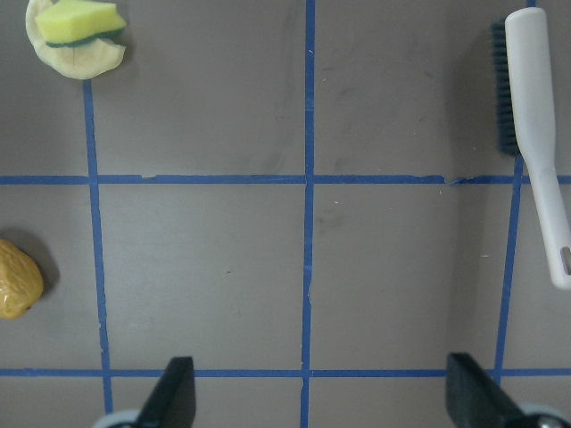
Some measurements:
Prompt: Robot, is the cream plastic handle seen at (x=526, y=24) under 900mm from your finger tips?
Response: Yes.

